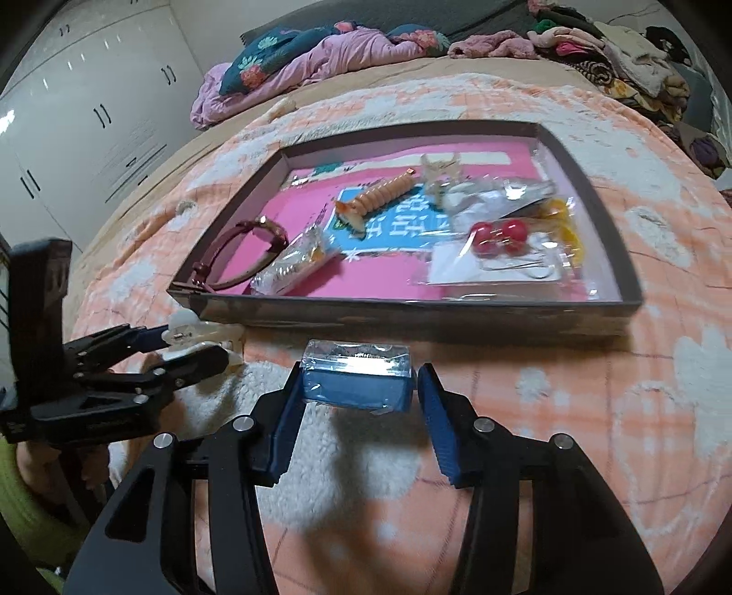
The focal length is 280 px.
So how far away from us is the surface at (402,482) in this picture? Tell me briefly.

That's 11.0 cm.

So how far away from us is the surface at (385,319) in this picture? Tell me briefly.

That's 13.0 cm.

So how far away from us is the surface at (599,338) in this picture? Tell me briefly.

That's 10.5 cm.

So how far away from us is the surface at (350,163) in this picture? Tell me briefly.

That's 29.0 cm.

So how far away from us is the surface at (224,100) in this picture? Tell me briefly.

That's 111.5 cm.

